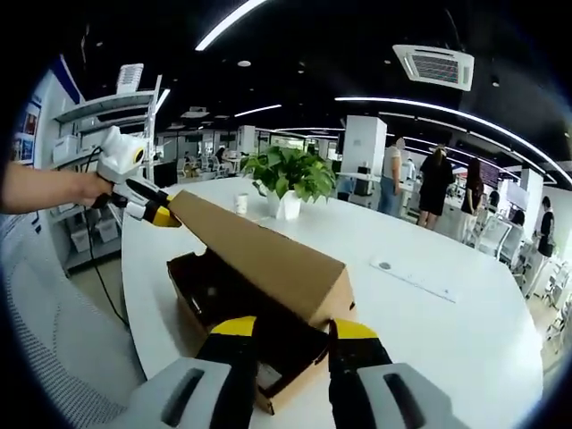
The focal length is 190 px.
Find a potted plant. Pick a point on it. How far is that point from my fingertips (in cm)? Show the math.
Where the fingertips would meet: at (308, 307), depth ≈ 12.8 cm
Potted plant: at (290, 176), depth ≈ 68.2 cm
Ahead = object depth - fingertip depth = 68.2 - 12.8 = 55.4 cm
Right of the fingertips ≈ -1.8 cm
Down from the fingertips ≈ -25.4 cm
Straight-line distance = √(ahead² + right² + down²) = √(55.4² + (-1.8)² + (-25.4)²) = 61.0 cm
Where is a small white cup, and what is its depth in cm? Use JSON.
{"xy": [241, 200], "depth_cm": 79.3}
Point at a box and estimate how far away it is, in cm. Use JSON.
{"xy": [253, 272], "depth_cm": 12.0}
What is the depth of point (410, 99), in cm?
273.4
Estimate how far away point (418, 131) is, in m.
4.789
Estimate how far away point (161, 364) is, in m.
0.181
